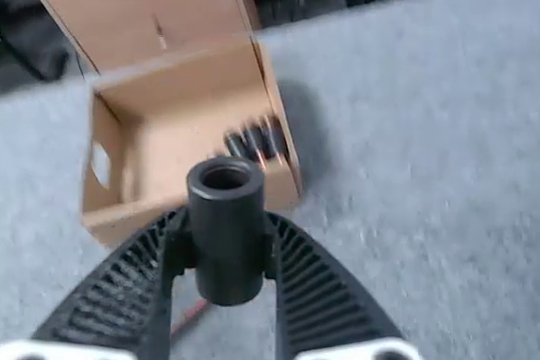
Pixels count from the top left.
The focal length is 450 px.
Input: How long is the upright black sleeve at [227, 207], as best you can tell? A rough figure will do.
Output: 4 centimeters
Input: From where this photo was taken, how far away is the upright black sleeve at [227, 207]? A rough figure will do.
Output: 11 centimeters
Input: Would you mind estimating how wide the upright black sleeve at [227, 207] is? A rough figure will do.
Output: 2 centimeters
